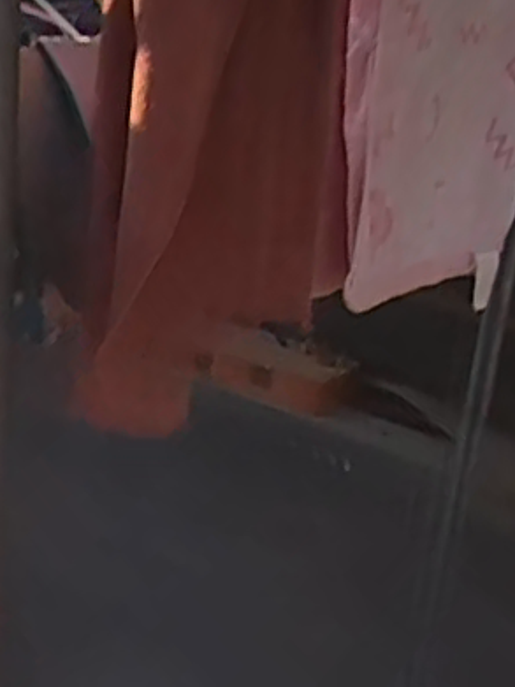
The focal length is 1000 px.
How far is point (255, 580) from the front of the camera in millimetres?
1447

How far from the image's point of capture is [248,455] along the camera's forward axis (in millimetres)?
1354

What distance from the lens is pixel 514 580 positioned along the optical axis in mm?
1148

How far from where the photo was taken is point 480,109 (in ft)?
2.489

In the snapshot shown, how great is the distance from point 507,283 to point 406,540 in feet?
1.526

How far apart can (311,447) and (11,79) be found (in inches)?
36.76

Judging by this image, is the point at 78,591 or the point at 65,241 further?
the point at 78,591

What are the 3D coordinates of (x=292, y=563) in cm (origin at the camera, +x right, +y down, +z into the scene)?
(4.9, 30.8, 139.8)

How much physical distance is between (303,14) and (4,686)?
1.475m

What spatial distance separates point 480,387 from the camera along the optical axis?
3.282ft

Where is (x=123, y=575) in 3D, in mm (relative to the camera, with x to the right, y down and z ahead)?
(-208, 361, 1554)

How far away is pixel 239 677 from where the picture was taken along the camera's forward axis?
1.526 m

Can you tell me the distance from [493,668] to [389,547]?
192mm

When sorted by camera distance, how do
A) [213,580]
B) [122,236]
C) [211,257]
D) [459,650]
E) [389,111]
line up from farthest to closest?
[213,580] > [459,650] > [389,111] > [211,257] > [122,236]

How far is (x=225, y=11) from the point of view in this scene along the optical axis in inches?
18.70

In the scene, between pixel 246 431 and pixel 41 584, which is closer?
pixel 246 431

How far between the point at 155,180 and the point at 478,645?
0.938 metres

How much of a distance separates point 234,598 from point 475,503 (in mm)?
495

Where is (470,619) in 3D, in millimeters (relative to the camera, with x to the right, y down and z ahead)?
(262, 340, 1230)

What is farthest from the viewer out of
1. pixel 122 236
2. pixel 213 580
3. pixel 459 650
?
pixel 213 580

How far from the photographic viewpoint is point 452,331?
1.193 metres

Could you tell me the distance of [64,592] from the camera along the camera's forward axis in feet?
5.292

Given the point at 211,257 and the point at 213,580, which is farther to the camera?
the point at 213,580
